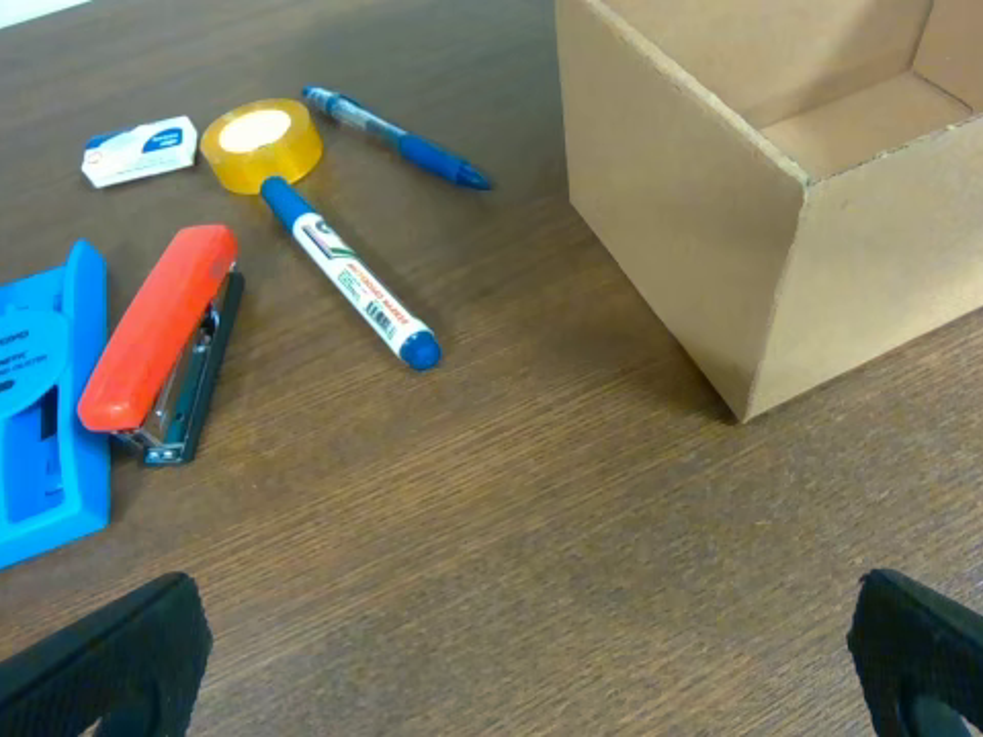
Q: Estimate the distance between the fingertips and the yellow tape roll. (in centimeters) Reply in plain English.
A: Roughly 30.0 cm.
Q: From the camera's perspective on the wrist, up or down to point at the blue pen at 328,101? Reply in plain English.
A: In the picture, up.
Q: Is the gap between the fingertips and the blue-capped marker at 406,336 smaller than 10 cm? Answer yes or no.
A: No
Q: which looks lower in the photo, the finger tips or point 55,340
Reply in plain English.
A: In the photo, the finger tips appear lower than point 55,340.
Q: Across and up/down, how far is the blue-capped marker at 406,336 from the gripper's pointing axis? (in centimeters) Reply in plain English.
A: Go 4.8 cm to the left and 2.6 cm down.
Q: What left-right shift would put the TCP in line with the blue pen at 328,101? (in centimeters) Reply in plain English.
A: My estimate is 11.2 cm to the left.
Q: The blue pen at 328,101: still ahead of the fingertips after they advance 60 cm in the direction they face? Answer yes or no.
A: No
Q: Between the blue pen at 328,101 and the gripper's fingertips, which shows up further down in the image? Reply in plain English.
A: The gripper's fingertips are further down in the image.
